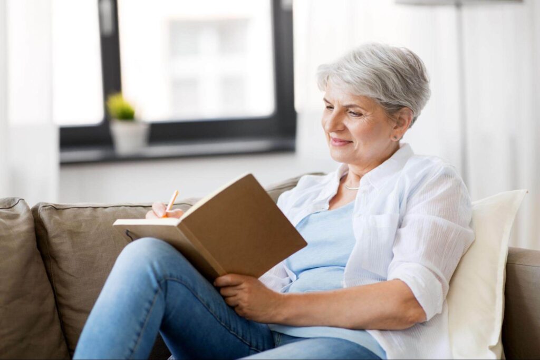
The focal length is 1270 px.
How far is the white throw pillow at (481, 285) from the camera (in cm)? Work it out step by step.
Endpoints: (494, 194), (470, 358)
True span ≈ 37.1 cm
Span in the image = sqrt((494 - 470)^2 + (358 - 194)^2) = 166 px
Depth = focal length * true span / span in the image = 1270 * 37.1 / 166 = 283.8 cm
